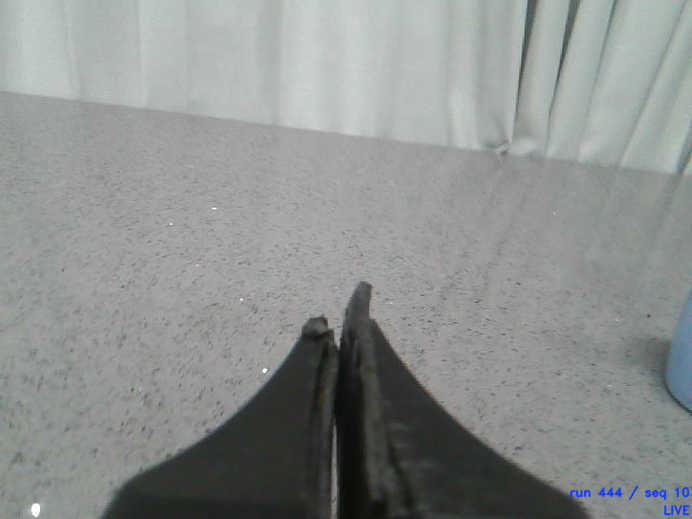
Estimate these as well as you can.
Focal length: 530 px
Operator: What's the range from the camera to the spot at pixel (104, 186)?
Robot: Approx. 51.9 centimeters
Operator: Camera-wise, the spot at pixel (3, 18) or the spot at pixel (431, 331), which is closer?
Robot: The spot at pixel (431, 331)
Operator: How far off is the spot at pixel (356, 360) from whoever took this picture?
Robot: Approx. 9.7 centimeters
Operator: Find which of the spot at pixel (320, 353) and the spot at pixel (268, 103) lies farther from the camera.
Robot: The spot at pixel (268, 103)
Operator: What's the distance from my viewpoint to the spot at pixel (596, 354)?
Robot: Approx. 39.3 centimeters
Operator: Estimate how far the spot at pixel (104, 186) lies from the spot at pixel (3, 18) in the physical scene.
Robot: Approx. 33.5 centimeters
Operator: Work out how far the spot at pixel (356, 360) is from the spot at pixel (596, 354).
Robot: Approx. 35.3 centimeters
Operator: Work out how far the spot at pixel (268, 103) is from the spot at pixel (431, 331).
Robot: Approx. 46.4 centimeters
